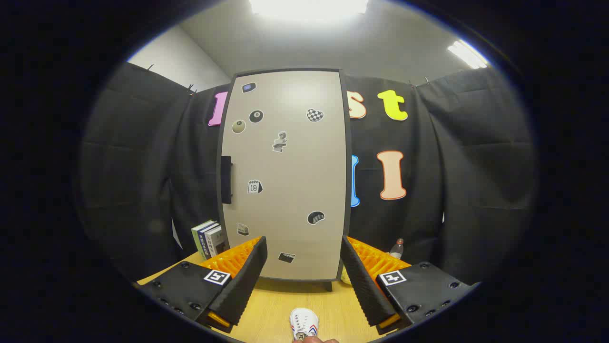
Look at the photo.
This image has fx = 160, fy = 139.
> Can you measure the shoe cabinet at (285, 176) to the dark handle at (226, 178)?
162 millimeters
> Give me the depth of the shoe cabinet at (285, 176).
404 millimeters
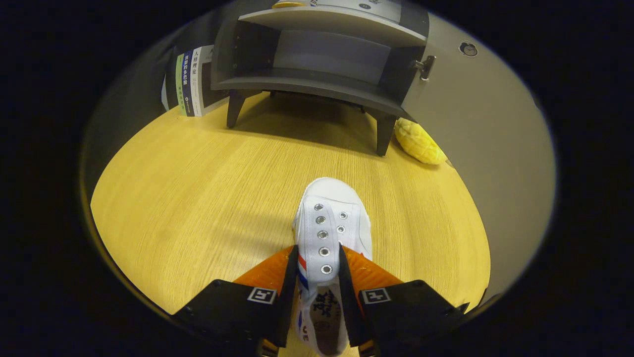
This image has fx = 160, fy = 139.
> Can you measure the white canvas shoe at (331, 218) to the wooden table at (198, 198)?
179 millimeters
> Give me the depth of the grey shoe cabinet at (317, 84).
217 millimeters
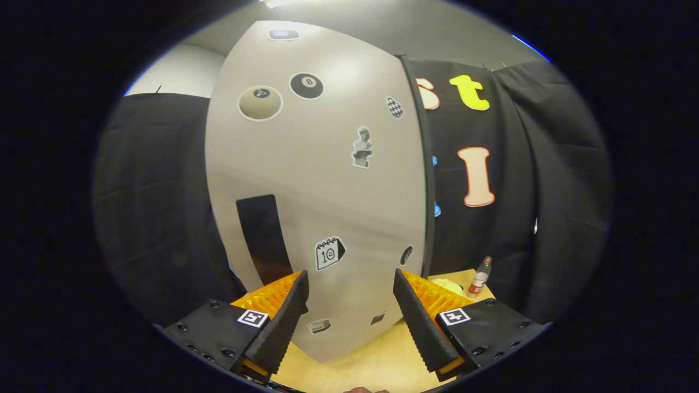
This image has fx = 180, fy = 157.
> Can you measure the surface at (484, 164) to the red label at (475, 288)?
618 millimeters
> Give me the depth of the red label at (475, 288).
500 millimeters
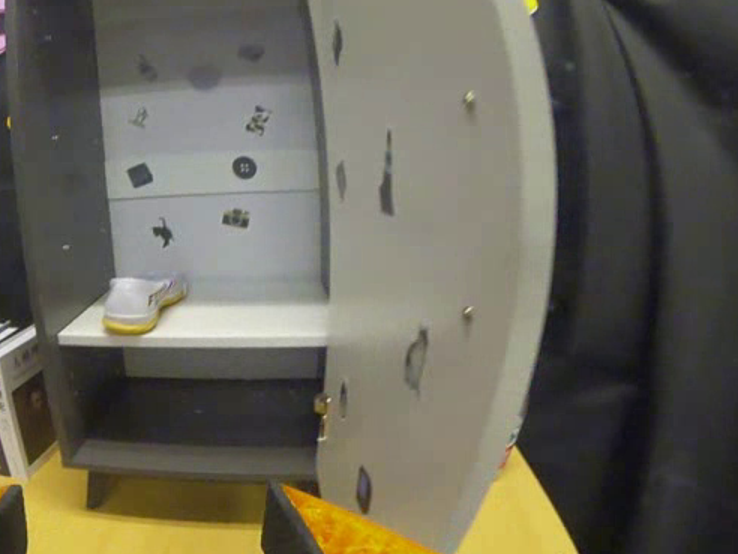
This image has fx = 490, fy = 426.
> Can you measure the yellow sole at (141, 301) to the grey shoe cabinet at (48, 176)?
214 millimeters
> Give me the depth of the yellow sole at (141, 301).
511 millimeters
